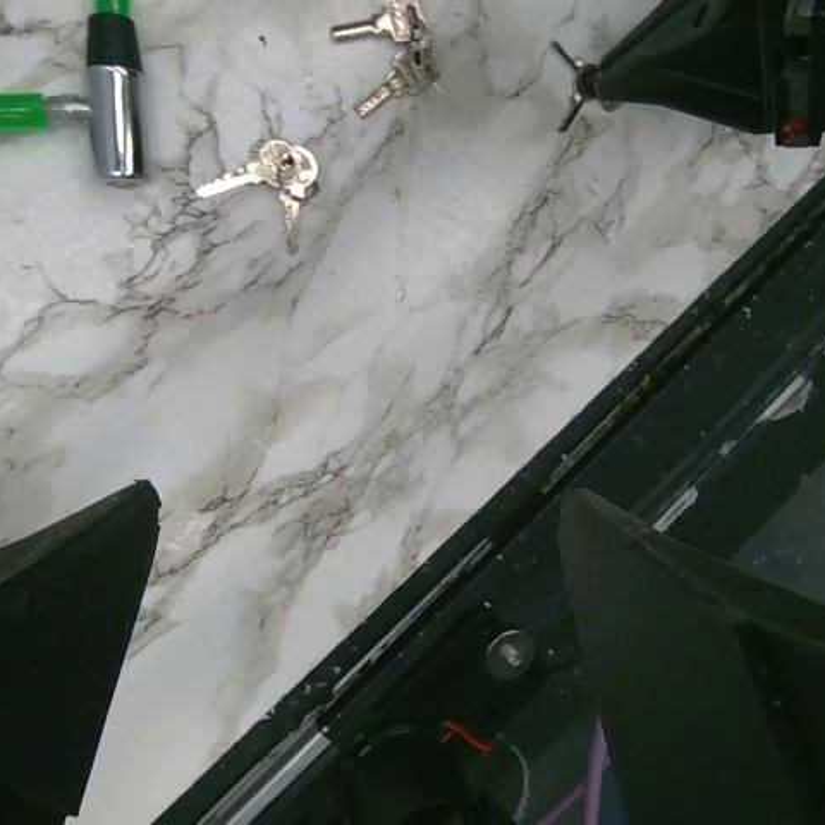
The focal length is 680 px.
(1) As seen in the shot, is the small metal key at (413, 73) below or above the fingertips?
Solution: The small metal key at (413, 73) appears above the fingertips in the shot.
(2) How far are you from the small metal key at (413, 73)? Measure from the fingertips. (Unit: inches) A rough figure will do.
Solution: The small metal key at (413, 73) is 9in away.
